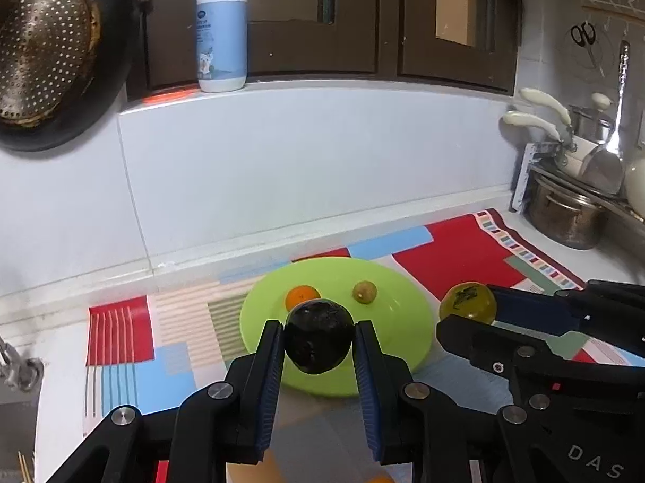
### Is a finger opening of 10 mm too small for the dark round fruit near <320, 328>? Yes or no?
yes

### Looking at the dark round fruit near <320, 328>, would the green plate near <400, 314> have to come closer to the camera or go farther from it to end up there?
closer

